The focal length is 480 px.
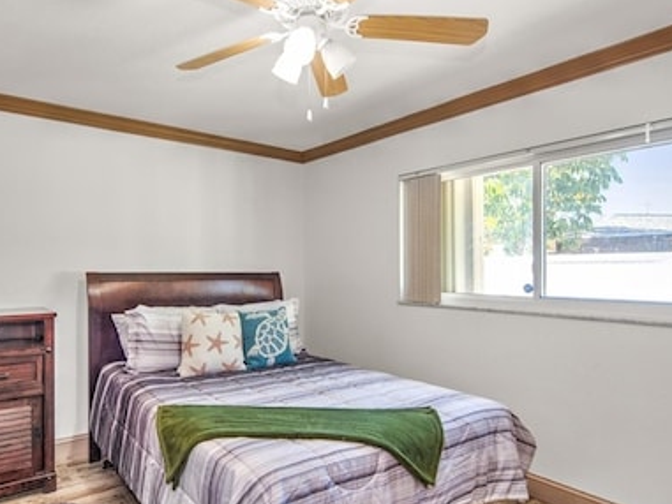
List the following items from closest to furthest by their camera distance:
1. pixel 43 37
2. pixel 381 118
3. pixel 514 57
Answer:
pixel 43 37
pixel 514 57
pixel 381 118

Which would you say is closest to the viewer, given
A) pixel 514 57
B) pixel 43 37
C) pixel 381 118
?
pixel 43 37

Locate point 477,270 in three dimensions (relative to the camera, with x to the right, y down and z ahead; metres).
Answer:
(0.92, 0.14, 3.41)

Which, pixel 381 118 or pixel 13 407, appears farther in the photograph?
pixel 381 118

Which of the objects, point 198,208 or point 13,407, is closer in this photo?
point 13,407

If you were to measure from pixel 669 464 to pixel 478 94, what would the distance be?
2.23m

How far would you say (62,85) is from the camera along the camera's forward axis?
2759mm

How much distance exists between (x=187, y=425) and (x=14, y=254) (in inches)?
74.8

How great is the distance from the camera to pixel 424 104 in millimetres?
3414

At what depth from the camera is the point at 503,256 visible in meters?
3.26

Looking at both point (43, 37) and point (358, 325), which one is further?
point (358, 325)

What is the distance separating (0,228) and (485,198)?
318cm

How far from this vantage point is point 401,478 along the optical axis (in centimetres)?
183

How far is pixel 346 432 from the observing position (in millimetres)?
1852

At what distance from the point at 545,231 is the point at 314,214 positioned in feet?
6.73

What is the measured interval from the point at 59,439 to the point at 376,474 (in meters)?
2.34

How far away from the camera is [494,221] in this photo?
334cm

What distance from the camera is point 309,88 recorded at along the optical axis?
3.08 meters

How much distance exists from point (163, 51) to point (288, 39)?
3.15 ft

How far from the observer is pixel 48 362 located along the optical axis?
2560 millimetres

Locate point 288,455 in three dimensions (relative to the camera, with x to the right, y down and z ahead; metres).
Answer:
(-0.18, 0.73, 1.65)

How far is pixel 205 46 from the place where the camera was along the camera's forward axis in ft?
7.85

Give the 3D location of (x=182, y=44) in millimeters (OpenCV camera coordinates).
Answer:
(-773, -1017, 2370)
